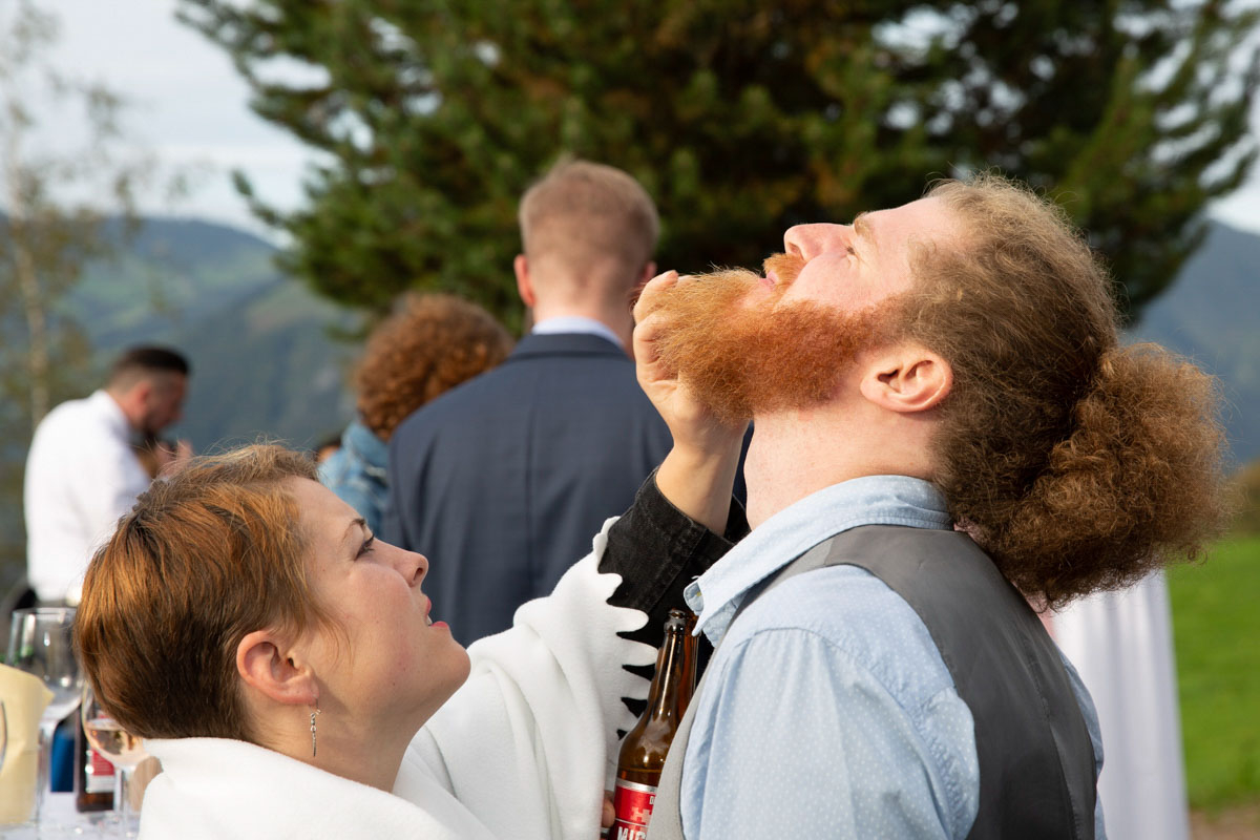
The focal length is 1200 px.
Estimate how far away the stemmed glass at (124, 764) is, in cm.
209.2
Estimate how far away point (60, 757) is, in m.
2.783
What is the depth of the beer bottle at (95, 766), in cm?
237.5
